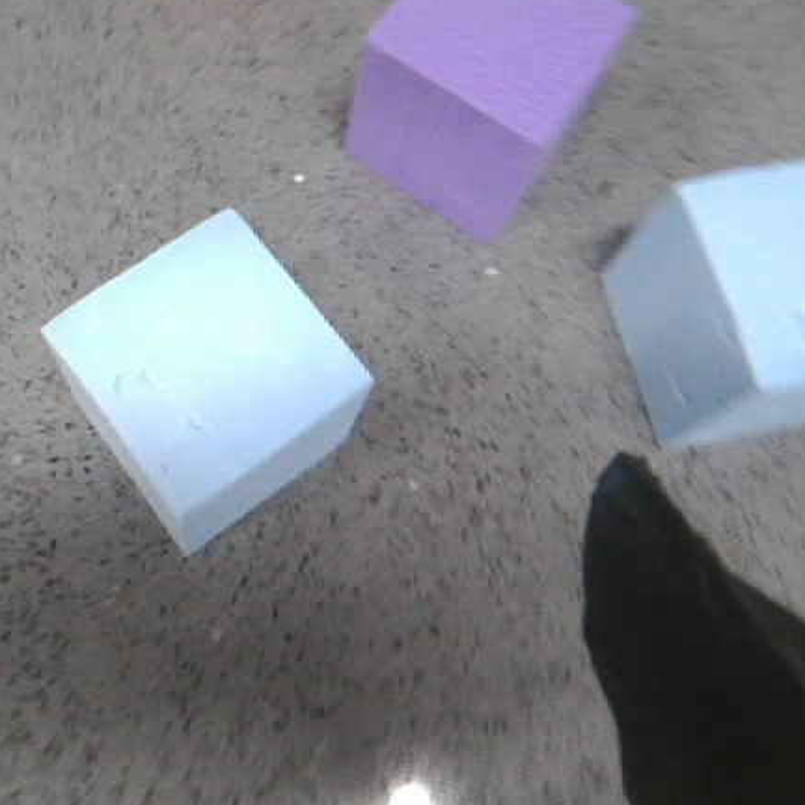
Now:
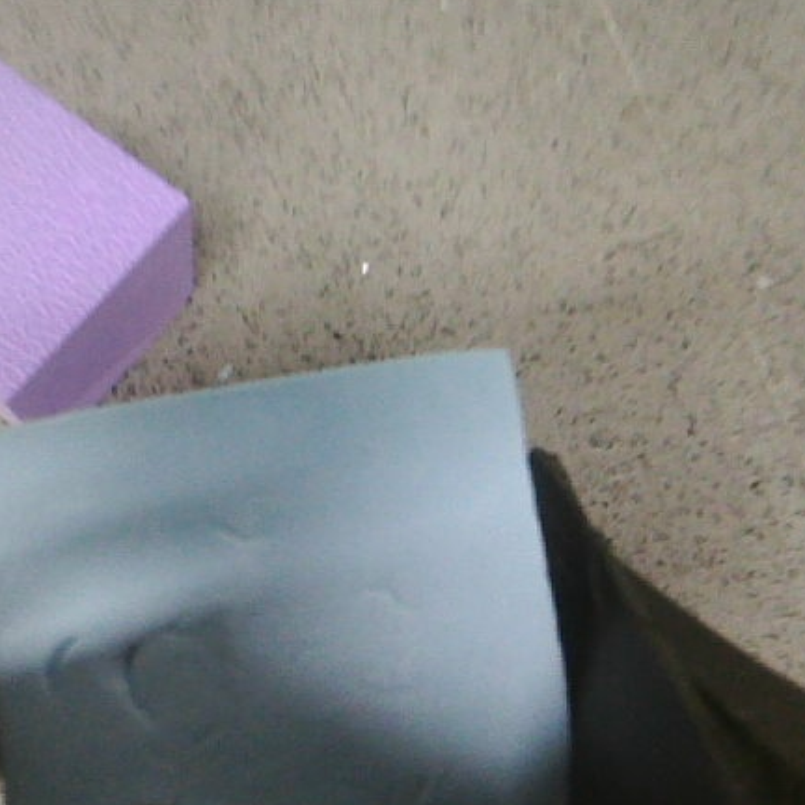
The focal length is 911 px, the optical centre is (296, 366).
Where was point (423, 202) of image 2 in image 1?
[741, 64]
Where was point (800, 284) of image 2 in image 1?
out of view
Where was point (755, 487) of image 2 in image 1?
out of view
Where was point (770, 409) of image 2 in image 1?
out of view
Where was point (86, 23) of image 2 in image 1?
out of view
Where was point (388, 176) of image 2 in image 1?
[710, 45]
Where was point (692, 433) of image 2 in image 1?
out of view
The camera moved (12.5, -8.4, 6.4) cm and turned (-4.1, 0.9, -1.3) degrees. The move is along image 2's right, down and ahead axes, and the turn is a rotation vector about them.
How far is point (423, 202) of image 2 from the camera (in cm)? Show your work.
Match in image 1: (741, 64)
Lens distortion: small
Corrected for the turn = (741, 64) rotated by (4.1, -0.9, 1.3) degrees = (742, 3)
Shift in x = 742 - 423 = 319 px
Pixels from centre = 742 - 296 = 446 px
Depth = (focal length * move right - pixels from centre * move ahead) / shift = (911 * 12.5 - 446 * 6.4) / 319 = (11387.5 - 2854.4) / 319 = 8533.1 / 319 = 26.7 cm
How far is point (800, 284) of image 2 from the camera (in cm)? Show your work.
Match in image 1: out of view, so can't triangulate
Estimated depth: about 27.8 cm
